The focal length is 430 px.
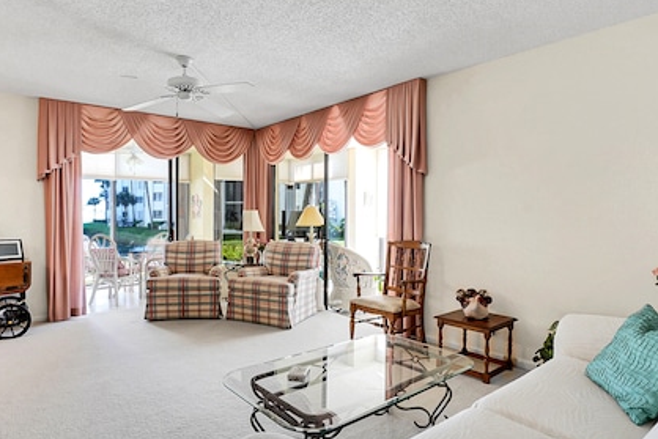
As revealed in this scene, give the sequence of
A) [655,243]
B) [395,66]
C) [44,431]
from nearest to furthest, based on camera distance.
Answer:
[44,431] → [655,243] → [395,66]

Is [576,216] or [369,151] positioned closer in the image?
[576,216]

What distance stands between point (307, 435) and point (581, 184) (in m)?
2.62

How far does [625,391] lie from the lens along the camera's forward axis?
1809mm

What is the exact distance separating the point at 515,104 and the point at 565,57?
0.47 meters

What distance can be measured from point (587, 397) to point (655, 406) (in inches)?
10.1

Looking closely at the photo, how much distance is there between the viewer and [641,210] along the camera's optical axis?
2919 mm

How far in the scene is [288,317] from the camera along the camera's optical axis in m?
4.63

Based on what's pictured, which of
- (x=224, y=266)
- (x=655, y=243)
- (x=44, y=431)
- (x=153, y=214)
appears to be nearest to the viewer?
(x=44, y=431)

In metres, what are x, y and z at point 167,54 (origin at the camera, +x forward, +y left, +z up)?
(3.40, 1.32, 1.35)

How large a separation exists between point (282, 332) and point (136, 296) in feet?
9.22

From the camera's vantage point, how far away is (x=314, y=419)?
6.30 feet

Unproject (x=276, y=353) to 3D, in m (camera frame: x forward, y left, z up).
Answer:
(3.80, 0.48, -1.19)

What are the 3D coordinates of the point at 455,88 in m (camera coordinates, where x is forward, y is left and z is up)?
(3.93, -1.14, 1.19)

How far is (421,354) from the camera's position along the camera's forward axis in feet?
9.19

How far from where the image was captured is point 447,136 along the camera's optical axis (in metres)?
4.01

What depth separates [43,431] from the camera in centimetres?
238

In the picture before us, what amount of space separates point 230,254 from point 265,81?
371 cm

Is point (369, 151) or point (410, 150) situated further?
point (369, 151)

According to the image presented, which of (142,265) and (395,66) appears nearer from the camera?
(395,66)

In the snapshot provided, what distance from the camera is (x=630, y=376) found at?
1828 millimetres

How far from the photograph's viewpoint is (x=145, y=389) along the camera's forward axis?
2981 millimetres

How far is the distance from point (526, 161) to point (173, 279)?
150 inches
